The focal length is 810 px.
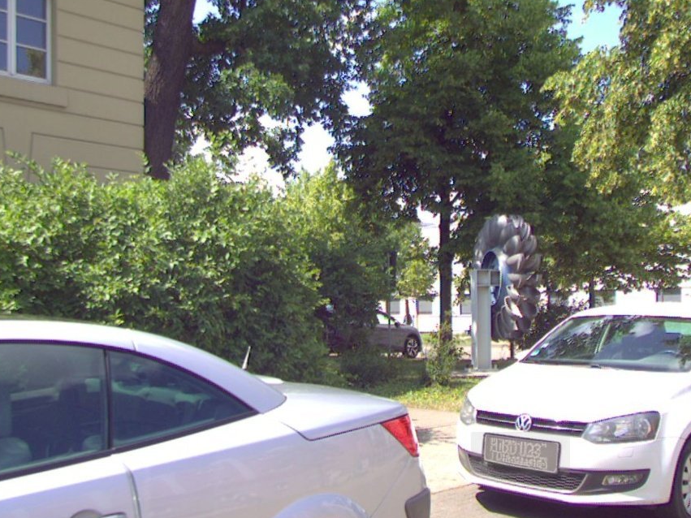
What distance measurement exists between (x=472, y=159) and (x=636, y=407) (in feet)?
55.9

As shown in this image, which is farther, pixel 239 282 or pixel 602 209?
pixel 602 209

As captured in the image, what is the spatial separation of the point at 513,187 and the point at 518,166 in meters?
0.70

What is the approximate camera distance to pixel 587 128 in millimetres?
10783

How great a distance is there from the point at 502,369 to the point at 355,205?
18259mm

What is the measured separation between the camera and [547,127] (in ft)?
66.0

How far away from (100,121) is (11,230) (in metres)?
6.53

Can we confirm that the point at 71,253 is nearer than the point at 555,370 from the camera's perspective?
No

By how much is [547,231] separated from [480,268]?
3.32 metres

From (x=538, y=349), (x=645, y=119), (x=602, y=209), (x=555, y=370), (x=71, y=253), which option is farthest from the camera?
(x=602, y=209)

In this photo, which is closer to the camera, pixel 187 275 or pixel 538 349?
pixel 538 349

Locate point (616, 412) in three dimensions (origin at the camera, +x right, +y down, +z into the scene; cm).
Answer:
(172, 95, 527)

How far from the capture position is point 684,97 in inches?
386

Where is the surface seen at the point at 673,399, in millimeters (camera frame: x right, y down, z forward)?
(2135, 889, 5441)

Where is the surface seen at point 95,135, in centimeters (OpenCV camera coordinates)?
(-414, -195, 1313)

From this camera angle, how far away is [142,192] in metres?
8.01

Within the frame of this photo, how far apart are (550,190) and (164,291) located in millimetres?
14603

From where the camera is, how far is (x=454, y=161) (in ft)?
66.5

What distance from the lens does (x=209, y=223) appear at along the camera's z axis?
811cm

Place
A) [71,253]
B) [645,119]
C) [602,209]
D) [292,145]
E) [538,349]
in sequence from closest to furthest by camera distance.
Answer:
[538,349] → [71,253] → [645,119] → [602,209] → [292,145]

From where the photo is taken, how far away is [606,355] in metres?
6.23

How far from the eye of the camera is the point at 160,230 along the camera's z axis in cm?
739

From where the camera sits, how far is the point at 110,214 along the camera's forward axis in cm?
775
